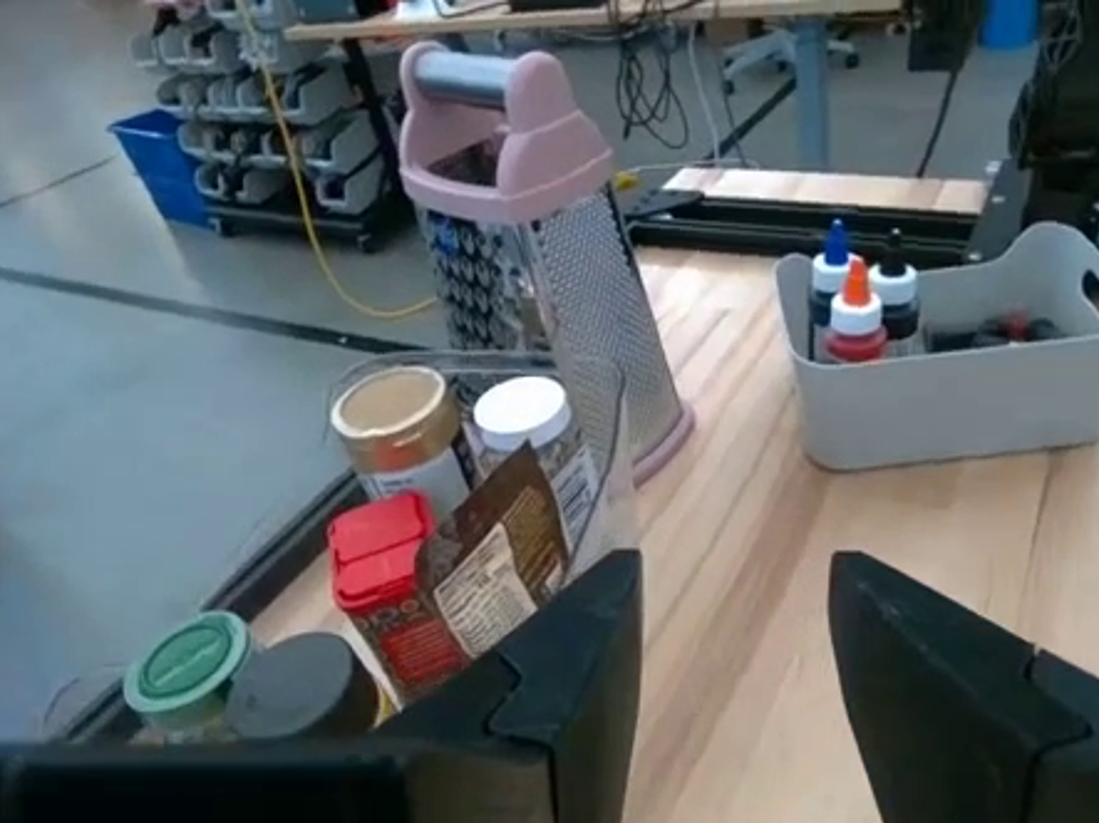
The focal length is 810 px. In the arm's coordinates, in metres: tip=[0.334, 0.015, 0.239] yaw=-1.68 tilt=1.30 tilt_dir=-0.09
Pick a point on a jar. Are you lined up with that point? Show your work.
Jar: pixel (177, 680)
Going straight down, the gripper lands: below the picture
Offset right in the picture ≈ -0.195 m
Offset up in the picture ≈ 0.103 m
Picture right, in the arm's axes = (cos(yaw), sin(yaw)) = (cos(-1.68), sin(-1.68)) = (-0.109, -0.994)
Picture up, in the arm's axes = (-sin(yaw), cos(yaw)) = (0.994, -0.109)
Move = offset right * picture right + offset up * picture up = -0.195 * (-0.109, -0.994) + 0.103 * (0.994, -0.109) = (0.124, 0.183) m
New position = tip + move = (0.334, 0.015) + (0.124, 0.183) = (0.458, 0.198) m
Length of the move = sqrt(0.124^2 + 0.183^2) = 0.221 m
Lined up (within 0.02 m)? 0.221 >= 0.02, so no
